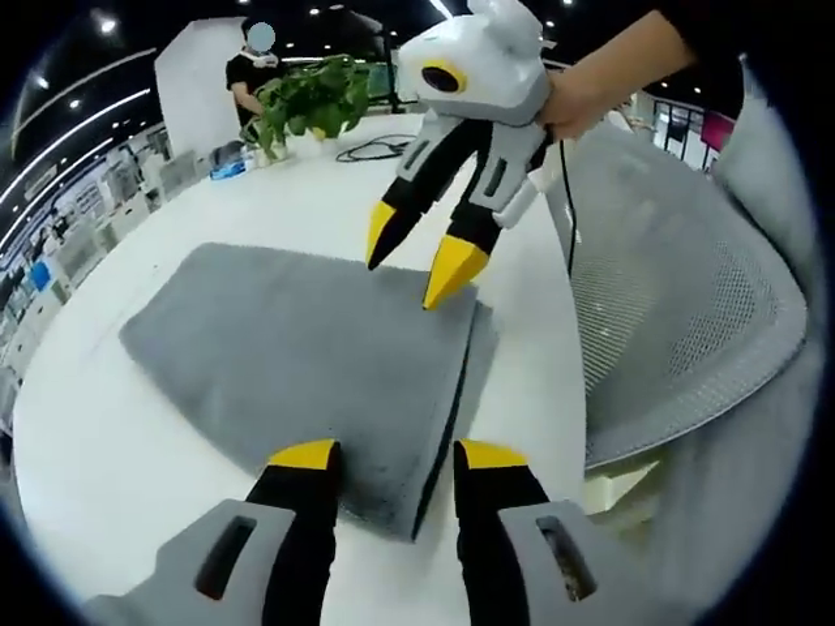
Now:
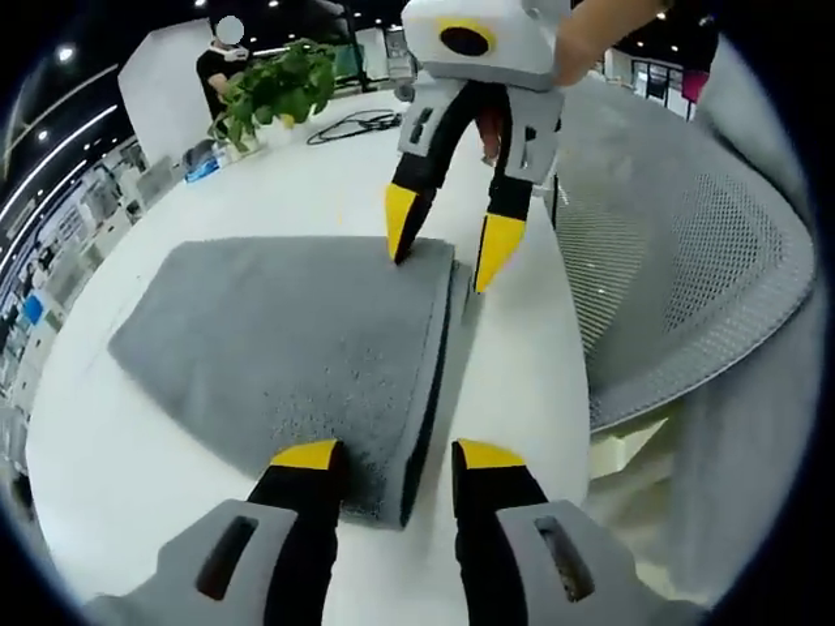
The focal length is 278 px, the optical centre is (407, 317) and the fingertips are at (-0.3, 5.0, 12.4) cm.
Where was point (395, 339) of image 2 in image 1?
[415, 367]
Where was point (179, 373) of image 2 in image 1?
[193, 372]
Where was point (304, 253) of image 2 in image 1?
[329, 272]
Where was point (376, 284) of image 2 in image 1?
[402, 315]
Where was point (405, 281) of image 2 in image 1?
[430, 315]
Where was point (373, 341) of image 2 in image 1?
[398, 367]
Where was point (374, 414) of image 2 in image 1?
[392, 432]
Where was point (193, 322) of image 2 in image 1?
[210, 324]
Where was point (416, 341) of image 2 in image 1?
[436, 371]
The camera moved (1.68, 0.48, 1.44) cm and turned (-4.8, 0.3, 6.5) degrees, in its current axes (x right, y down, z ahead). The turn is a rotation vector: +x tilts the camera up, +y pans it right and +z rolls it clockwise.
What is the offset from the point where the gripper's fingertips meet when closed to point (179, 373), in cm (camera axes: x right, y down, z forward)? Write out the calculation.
In image 1: (193, 372)
Lens distortion: too large to triangulate
Depth: about 15.3 cm
Right of the camera: about -17.3 cm
Down from the camera: about 4.3 cm
Offset = (right, down, depth) - fingertips = (-17.3, 4.3, 15.3) - (-0.3, 5.0, 12.4) = (-17.0, -0.7, 2.9) cm
If I closed now, would that point be between the fingertips? no
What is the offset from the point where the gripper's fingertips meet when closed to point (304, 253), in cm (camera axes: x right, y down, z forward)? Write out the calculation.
In image 1: (329, 272)
Lens distortion: too large to triangulate
Depth: about 21.1 cm
Right of the camera: about -8.4 cm
Down from the camera: about -5.2 cm
Offset = (right, down, depth) - fingertips = (-8.4, -5.2, 21.1) - (-0.3, 5.0, 12.4) = (-8.1, -10.2, 8.7) cm
If I closed now, would that point be between the fingertips? no
